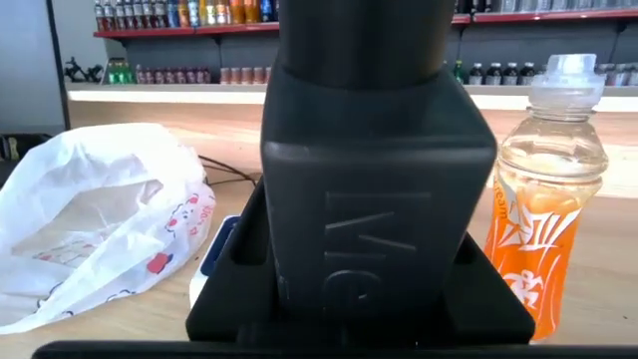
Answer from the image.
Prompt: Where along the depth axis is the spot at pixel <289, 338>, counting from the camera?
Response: about 61 millimetres

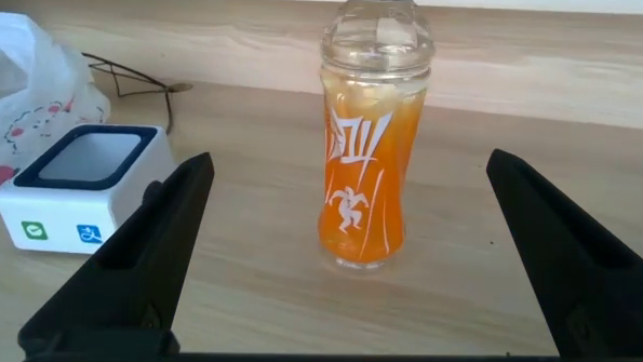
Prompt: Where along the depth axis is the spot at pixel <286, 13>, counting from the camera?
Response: about 538 millimetres

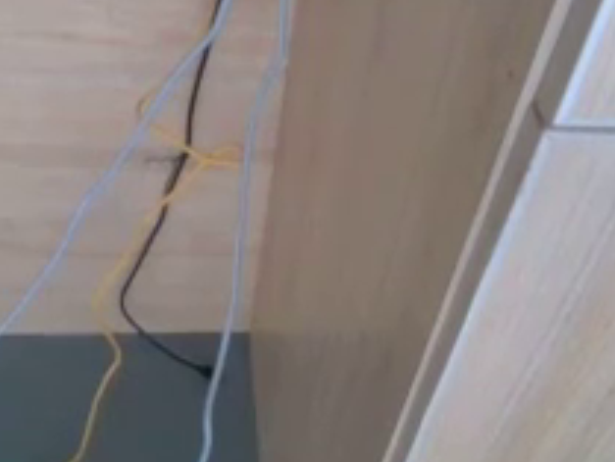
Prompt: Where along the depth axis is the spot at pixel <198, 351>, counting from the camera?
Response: about 1184 millimetres

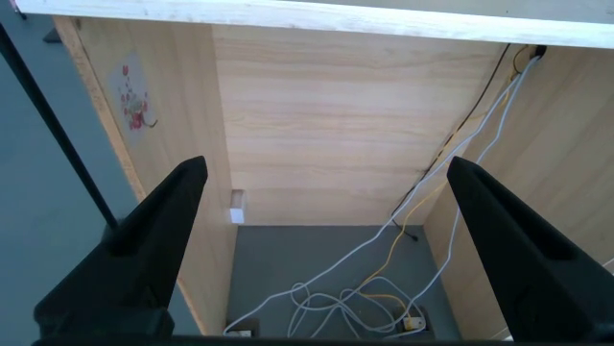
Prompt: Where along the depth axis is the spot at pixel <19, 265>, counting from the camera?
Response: about 1101 millimetres

